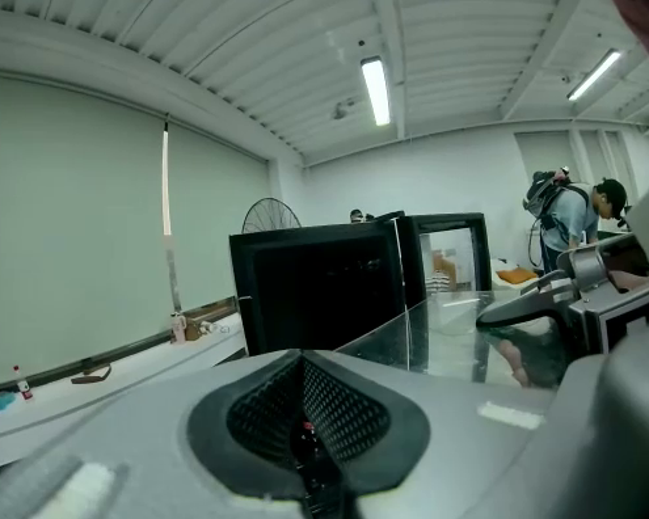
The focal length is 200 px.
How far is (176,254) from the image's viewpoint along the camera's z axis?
1.533 m

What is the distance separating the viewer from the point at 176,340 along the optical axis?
1.335m

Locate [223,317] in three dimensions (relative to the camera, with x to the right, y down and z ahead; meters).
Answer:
(-1.089, 0.650, 1.937)

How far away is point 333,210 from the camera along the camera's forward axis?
3736 mm

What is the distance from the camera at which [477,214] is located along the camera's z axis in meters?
0.554

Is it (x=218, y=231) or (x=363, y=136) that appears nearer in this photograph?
(x=218, y=231)

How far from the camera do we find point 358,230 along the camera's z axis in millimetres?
425

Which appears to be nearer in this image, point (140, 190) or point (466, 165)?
point (140, 190)

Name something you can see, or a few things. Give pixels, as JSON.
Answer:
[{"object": "fridge", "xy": [328, 292]}, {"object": "person", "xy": [570, 206]}]

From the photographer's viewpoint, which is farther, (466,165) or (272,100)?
(466,165)

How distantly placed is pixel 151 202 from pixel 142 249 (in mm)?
436

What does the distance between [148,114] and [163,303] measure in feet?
6.022

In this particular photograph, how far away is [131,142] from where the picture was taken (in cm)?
107.4

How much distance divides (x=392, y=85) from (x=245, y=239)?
2716mm

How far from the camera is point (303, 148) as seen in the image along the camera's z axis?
3.473 m

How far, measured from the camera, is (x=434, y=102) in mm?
2381

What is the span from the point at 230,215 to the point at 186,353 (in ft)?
5.342

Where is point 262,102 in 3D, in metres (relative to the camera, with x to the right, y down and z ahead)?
(-0.723, -1.993, 2.014)
